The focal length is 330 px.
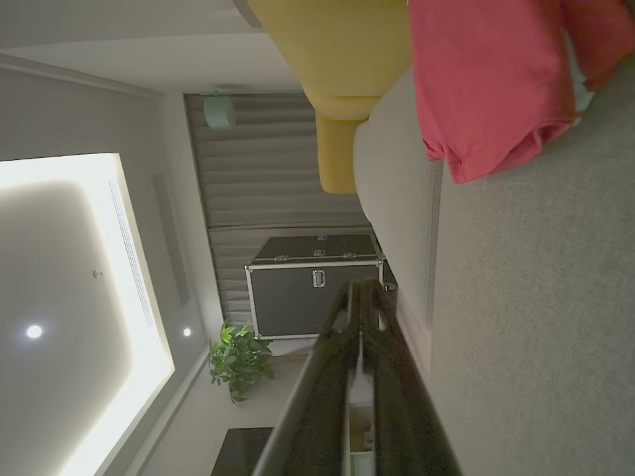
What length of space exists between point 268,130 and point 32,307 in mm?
2455

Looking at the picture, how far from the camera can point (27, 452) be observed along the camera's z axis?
2120 millimetres

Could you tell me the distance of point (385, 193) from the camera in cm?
87.3

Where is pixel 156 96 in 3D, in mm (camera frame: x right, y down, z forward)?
(-1535, -1358, 3420)

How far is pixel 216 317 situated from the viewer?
414.9 centimetres

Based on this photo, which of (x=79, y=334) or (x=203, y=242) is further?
(x=203, y=242)

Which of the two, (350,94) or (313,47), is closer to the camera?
(313,47)

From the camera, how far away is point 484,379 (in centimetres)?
23.0

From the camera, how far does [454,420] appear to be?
0.972 ft

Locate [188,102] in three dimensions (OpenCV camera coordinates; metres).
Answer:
(-1.297, -1.372, 3.579)

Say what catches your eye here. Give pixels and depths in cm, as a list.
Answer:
- dark metal-edged case [315, 285]: 278.0 cm
- potted plant [239, 359]: 326.9 cm

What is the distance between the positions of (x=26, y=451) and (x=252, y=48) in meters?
2.864

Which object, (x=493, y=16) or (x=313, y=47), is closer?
(x=493, y=16)

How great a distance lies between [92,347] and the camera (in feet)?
9.031

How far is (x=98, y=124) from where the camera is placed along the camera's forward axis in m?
2.762

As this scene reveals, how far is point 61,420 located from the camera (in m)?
2.410

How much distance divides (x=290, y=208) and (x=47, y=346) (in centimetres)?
235.3

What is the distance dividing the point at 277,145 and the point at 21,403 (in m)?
2.902
